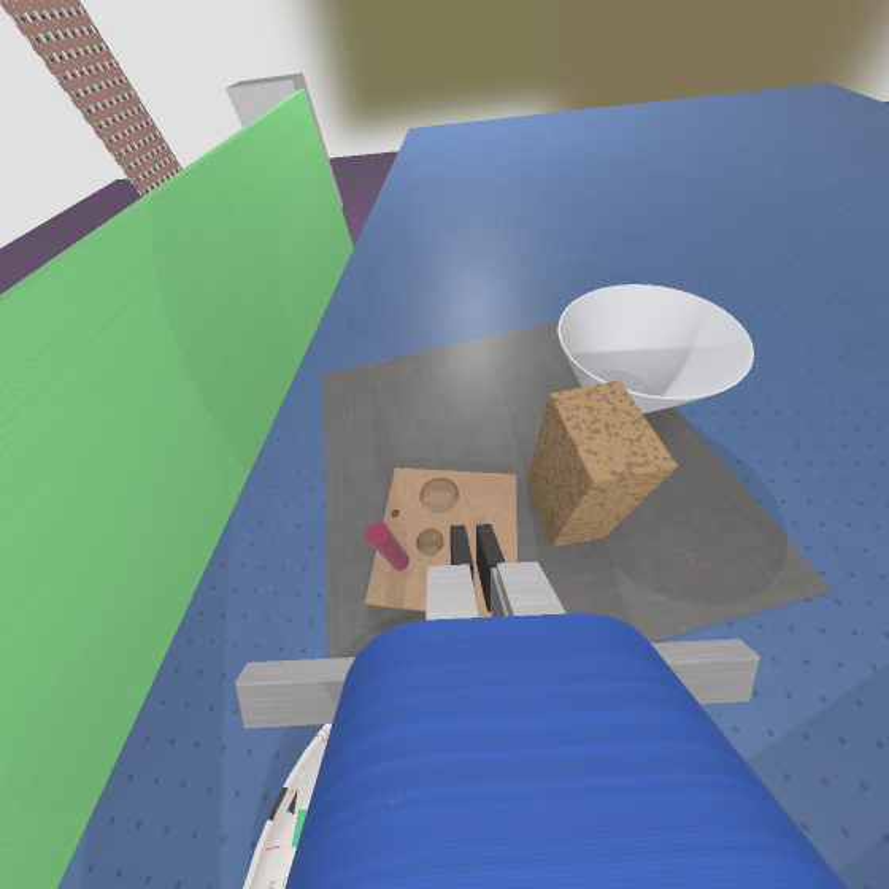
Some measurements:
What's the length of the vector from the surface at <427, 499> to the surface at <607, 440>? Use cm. 16.3
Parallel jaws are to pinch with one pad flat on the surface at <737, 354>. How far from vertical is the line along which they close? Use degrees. 63
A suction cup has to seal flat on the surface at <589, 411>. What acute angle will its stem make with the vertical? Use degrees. 0
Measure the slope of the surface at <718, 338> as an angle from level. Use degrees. 61
